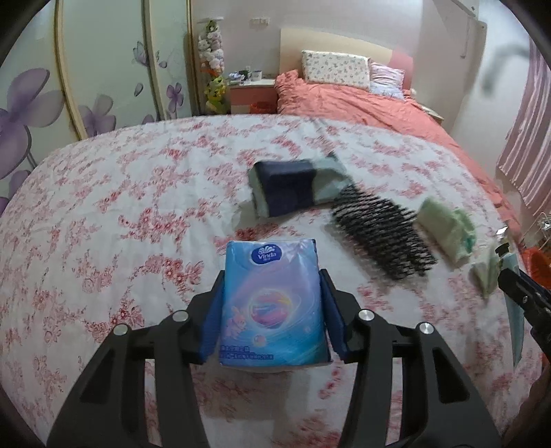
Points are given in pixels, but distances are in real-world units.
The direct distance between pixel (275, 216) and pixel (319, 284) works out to 10.1 centimeters.
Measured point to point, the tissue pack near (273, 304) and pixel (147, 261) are 12.4 centimeters apart.
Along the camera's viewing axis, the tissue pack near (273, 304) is 9.6 centimeters out.
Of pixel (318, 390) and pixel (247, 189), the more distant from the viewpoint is pixel (247, 189).
